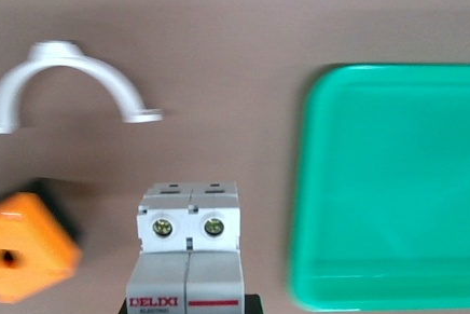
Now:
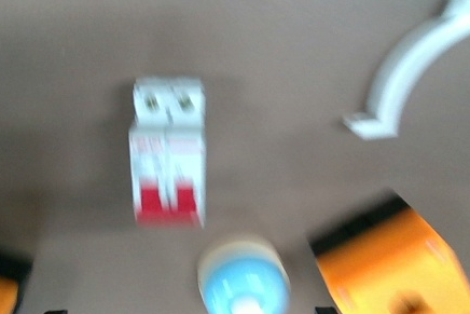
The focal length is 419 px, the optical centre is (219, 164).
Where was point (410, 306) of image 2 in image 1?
[8, 255]
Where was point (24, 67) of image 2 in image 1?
out of view
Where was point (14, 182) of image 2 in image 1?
out of view
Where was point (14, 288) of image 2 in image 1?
out of view
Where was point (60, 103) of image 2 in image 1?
out of view
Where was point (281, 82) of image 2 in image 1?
out of view
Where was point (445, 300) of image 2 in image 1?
[31, 252]
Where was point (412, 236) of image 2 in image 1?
[11, 207]
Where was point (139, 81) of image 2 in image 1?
out of view
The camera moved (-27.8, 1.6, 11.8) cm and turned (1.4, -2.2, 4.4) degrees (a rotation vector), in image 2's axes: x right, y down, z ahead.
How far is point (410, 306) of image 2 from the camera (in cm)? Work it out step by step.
Same point in image 1: (8, 255)
Lens distortion: small
Corrected for the turn = (8, 255) rotated by (-1.4, 2.2, -4.4) degrees = (34, 279)
Shift in x = 34 - 410 = -376 px
Pixels from centre = 34 - 219 = -185 px
Depth = (focal length * move right - pixels from centre * move ahead) / shift = (419 * (-27.8) - (-185) * 11.8) / (-376) = (-11648.2 - (-2183)) / (-376) = -9465.2 / (-376) = 25.2 cm
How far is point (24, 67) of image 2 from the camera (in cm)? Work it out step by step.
Same point in image 1: out of view, so can't triangulate
Estimated depth ~ 24.8 cm
